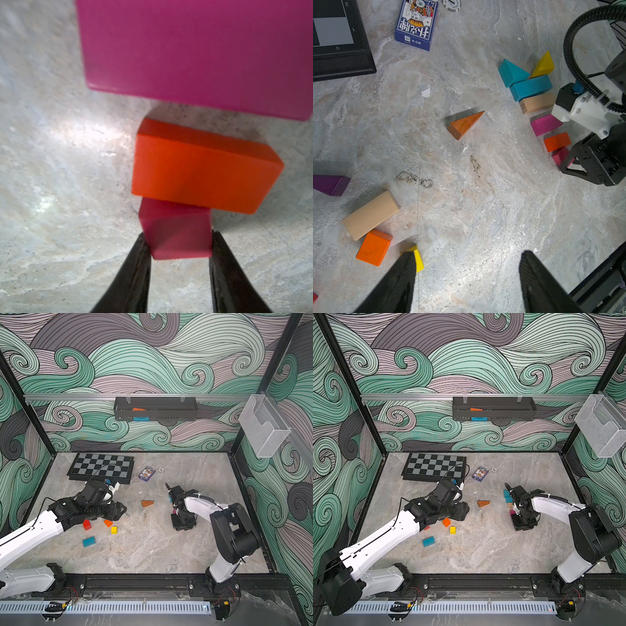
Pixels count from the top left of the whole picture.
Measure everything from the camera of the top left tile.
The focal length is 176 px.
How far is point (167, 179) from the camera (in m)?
0.066
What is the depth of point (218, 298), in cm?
8.1
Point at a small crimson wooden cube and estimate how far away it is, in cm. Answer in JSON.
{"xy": [174, 230], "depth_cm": 7.9}
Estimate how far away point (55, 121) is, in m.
0.066
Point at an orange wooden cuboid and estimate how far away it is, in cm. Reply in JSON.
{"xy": [201, 173], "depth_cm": 6.5}
